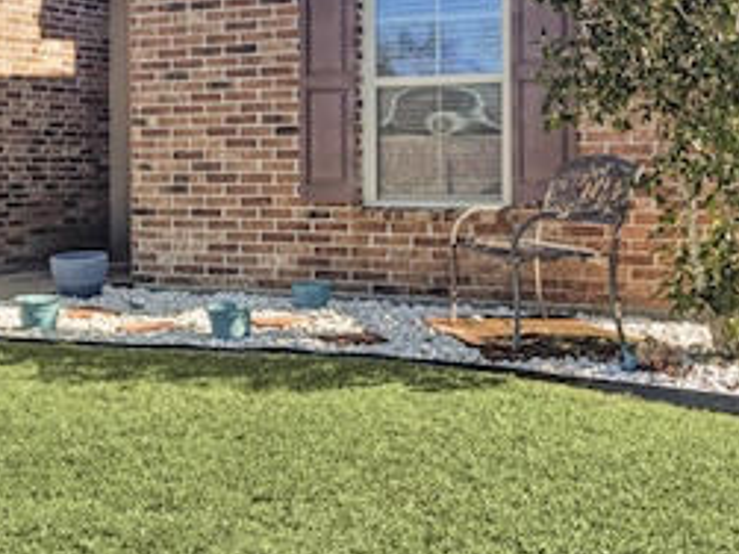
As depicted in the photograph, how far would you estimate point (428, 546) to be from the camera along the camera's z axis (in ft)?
10.9

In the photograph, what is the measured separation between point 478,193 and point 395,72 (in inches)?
37.6

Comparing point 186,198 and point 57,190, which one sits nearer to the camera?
point 186,198

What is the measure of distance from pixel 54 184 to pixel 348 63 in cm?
407

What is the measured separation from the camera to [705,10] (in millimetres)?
5529

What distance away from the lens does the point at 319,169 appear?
26.3 feet

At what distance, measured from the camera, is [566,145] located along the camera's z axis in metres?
7.47

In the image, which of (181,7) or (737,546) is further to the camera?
(181,7)

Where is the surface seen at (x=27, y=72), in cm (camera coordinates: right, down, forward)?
(-307, -184, 1035)

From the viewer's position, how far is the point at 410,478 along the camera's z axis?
12.9ft

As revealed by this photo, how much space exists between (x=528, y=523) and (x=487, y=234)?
432 centimetres

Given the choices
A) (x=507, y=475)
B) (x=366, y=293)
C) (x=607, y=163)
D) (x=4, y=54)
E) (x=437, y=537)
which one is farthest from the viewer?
(x=4, y=54)

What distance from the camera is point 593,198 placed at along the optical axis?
21.0ft

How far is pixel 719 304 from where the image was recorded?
5838mm

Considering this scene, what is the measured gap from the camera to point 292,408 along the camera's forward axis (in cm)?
484

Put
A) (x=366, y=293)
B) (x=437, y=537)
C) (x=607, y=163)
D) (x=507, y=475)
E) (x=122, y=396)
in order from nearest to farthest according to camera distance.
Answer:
(x=437, y=537), (x=507, y=475), (x=122, y=396), (x=607, y=163), (x=366, y=293)

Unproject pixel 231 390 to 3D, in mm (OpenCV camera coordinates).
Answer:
(-596, 484, 5143)

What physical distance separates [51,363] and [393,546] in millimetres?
2843

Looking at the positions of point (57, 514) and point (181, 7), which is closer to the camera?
point (57, 514)

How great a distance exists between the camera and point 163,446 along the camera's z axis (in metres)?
4.20

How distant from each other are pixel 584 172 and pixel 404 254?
1.76 metres

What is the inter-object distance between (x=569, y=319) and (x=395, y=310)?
40.1 inches

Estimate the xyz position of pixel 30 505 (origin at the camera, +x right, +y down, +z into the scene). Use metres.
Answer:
(-1.01, 0.68, 3.51)
